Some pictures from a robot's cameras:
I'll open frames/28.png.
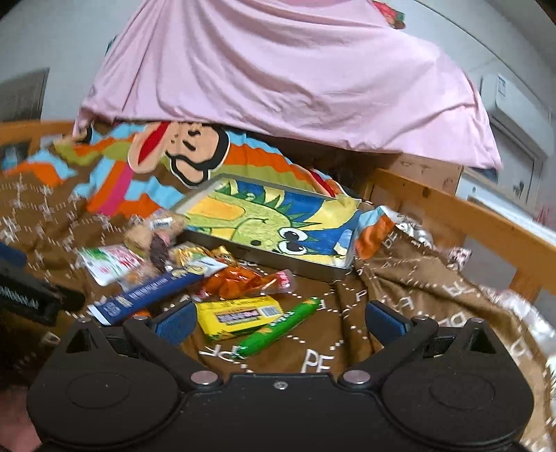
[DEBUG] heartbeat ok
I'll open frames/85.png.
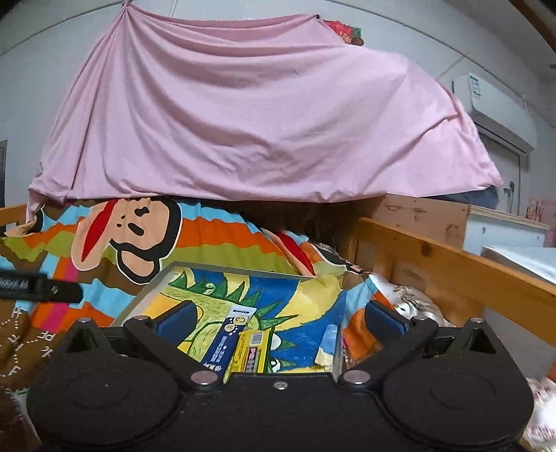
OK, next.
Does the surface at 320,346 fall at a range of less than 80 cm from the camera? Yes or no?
Yes.
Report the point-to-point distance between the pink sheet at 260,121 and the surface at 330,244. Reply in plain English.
Around 42.1 cm, point to point.
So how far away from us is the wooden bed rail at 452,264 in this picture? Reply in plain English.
About 32.4 cm.
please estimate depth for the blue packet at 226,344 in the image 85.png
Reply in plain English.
Looks like 35.4 cm.
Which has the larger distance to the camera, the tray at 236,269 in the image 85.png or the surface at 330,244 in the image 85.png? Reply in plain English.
The surface at 330,244 in the image 85.png lies farther out.
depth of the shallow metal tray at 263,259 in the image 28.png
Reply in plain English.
Looks like 40.9 cm.
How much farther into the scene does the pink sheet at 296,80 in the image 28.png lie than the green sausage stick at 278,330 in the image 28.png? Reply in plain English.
by 43.2 cm
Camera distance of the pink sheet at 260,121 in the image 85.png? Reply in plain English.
I'd estimate 62.5 cm.
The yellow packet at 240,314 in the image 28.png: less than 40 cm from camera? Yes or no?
Yes.
